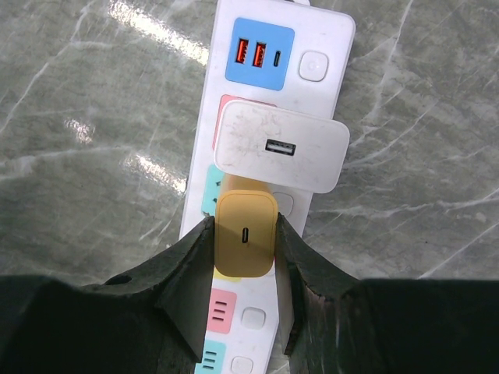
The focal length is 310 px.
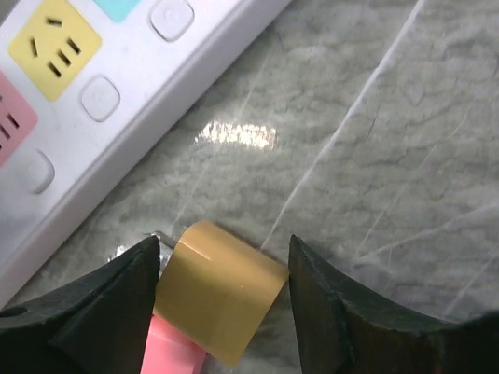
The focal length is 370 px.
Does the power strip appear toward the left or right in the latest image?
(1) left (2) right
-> (1)
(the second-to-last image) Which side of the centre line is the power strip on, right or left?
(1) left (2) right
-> (2)
